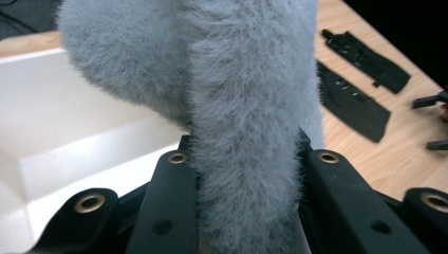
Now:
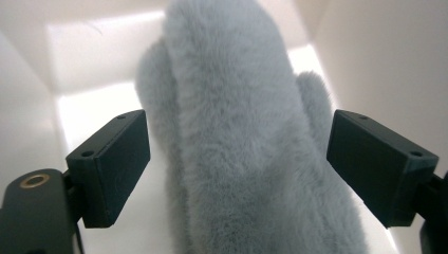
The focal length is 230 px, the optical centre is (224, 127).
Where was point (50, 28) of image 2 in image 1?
[21, 161]
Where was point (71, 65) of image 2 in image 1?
[36, 181]
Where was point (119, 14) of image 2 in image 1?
[66, 142]
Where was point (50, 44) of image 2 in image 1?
[21, 171]
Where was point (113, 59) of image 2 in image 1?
[64, 171]
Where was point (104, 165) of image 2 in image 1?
on the gripper
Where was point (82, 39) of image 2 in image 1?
[43, 163]
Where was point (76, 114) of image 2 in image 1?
[42, 212]
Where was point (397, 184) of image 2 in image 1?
on the gripper
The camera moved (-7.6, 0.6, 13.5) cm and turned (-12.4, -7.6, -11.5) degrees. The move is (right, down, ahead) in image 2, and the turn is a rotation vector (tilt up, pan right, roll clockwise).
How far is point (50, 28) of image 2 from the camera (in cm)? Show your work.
Same point in image 1: (21, 161)
Lens distortion: small
With the camera's turn undone = (21, 161) rotated by (12.4, 7.6, 11.5) degrees = (70, 76)
Disparity in y = 76 - 28 = 48 px
Pixels from centre = 76 - 127 = -51 px
Depth = (focal length × move down - pixels from centre × move ahead) / disparity = (230 × 0.6 - (-51) × 13.5) / 48 = (138 - (-688.5)) / 48 = 826.5 / 48 = 17.2 cm
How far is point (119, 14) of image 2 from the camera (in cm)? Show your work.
Same point in image 1: (66, 142)
Lens distortion: small
With the camera's turn undone = (66, 142) rotated by (12.4, 7.6, 11.5) degrees = (109, 66)
Disparity in y = 66 - 14 = 52 px
Pixels from centre = 66 - 127 = -61 px
Depth = (focal length × move down - pixels from centre × move ahead) / disparity = (230 × 0.6 - (-61) × 13.5) / 52 = (138 - (-823.5)) / 52 = 961.5 / 52 = 18.5 cm
